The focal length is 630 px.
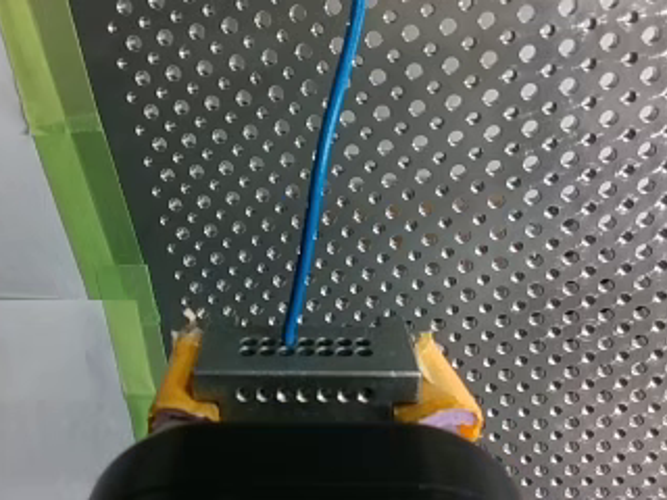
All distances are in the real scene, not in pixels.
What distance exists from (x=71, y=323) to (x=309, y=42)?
26.7cm

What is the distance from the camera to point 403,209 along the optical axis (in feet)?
1.269

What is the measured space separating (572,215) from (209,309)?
24.0cm

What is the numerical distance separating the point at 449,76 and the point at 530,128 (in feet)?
0.177

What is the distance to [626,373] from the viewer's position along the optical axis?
1.346 ft

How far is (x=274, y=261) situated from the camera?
1.349ft

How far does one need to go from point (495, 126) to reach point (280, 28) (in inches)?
5.21

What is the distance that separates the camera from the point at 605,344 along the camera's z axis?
0.404m

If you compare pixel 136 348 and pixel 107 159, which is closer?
pixel 107 159

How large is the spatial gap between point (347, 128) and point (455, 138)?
62 millimetres

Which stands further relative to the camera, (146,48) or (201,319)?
(201,319)

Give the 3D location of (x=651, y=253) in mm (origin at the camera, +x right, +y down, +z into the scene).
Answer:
(184, 2, 378)

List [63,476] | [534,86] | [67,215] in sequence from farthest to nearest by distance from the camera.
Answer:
[63,476] → [67,215] → [534,86]

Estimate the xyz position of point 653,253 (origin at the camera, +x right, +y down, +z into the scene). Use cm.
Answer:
(18.5, 0.2, 37.8)

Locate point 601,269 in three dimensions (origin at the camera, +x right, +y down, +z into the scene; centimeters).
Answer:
(15.9, 1.2, 38.6)

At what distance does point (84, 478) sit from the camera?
1.706 feet

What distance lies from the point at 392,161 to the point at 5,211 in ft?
0.879

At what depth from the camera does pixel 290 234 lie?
40.2 centimetres

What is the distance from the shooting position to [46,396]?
491 millimetres

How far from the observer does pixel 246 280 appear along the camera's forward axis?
1.382 feet

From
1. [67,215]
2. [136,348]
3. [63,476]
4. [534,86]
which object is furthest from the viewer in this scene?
[63,476]

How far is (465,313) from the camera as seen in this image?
408mm
